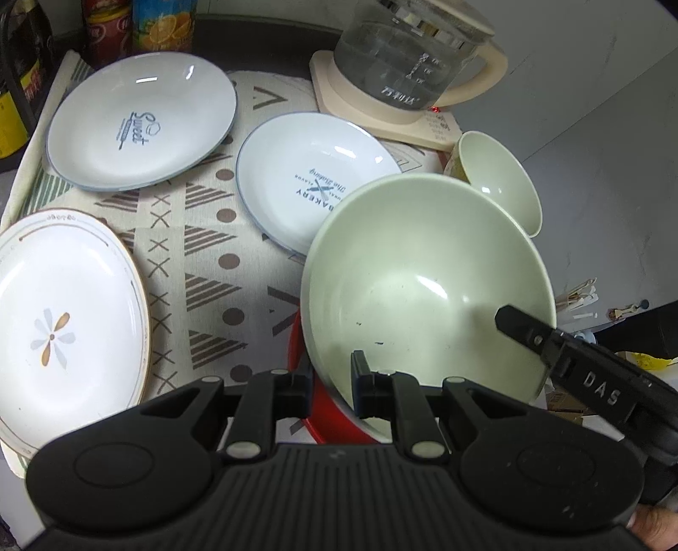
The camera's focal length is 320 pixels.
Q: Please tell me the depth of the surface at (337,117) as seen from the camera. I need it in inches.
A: around 12.0 in
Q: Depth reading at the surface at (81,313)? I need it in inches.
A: around 7.3 in
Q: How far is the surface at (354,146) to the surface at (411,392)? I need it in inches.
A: around 11.5 in
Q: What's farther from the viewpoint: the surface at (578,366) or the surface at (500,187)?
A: the surface at (500,187)
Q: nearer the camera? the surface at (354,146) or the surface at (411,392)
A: the surface at (411,392)
